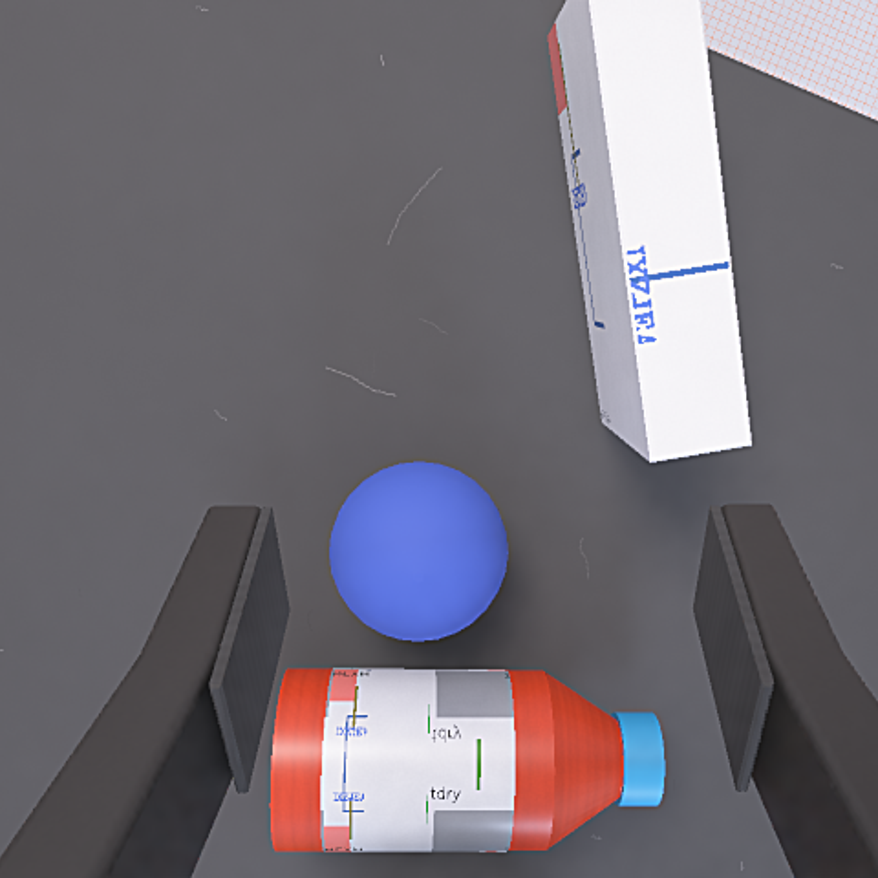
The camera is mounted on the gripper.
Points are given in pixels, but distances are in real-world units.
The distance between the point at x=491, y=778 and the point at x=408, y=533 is 0.080 m.
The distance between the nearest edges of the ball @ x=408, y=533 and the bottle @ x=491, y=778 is 0.014 m.
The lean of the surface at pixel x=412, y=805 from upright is 89°.
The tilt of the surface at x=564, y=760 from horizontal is 41°.
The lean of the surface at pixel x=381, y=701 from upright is 26°.
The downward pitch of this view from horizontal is 80°.
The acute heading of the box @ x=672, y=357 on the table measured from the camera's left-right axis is 80°.
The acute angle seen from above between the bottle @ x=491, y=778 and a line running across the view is 2°.
